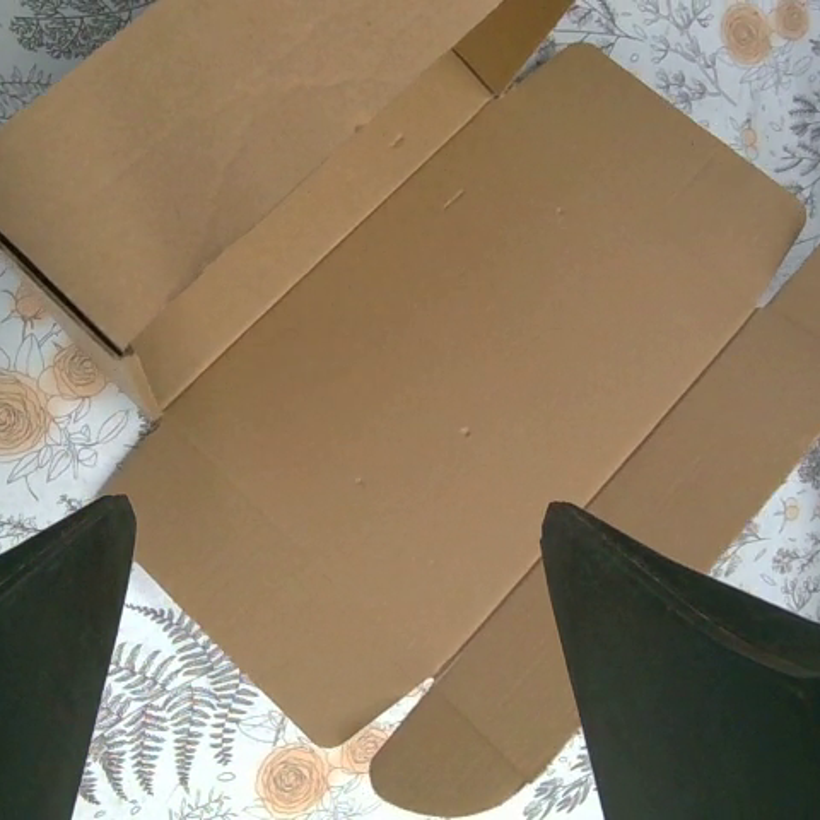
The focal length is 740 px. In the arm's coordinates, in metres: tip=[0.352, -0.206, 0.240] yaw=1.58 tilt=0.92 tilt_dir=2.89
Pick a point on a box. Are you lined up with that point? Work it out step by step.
Box: at (405, 272)
Going straight down, the gripper lands at: (202, 458)
Gap right in the image ≈ 0.101 m
Gap up in the image ≈ 0.095 m
Image right, in the arm's axes = (cos(yaw), sin(yaw)) = (cos(1.58), sin(1.58)) = (-0.009, 1.000)
Image up, in the arm's axes = (-sin(yaw), cos(yaw)) = (-1.000, -0.009)
Move = gap right × image right + gap up × image up = 0.101 × (-0.009, 1.000) + 0.095 × (-1.000, -0.009) = (-0.096, 0.100) m
Target = tip + move = (0.352, -0.206) + (-0.096, 0.100) = (0.256, -0.106) m
Length of the move = √((-0.096)² + 0.100²) = 0.139 m
Lined up (within 0.02 m)? 0.139 ≥ 0.02, so no
